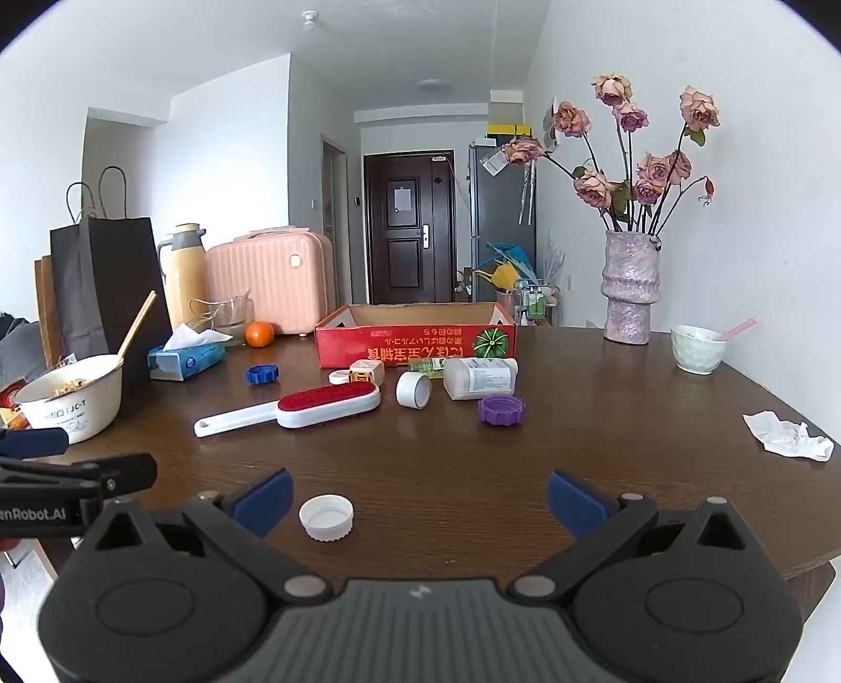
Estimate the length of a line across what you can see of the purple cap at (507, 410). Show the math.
Actual size ≈ 5.2 cm
Edges: (478, 410), (524, 410)
Size in the image = 524 − 478 = 46 px
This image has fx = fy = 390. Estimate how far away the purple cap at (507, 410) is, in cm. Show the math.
Distance = focal length × actual size ÷ size in the image = 390 × 5.2 ÷ 46 = 44.1 cm
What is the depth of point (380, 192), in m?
4.67
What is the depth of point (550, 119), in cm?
199.6
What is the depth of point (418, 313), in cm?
83.6
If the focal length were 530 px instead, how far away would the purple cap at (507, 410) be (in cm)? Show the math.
Distance = focal length × actual size ÷ size in the image = 530 × 5.2 ÷ 46 = 59.9 cm
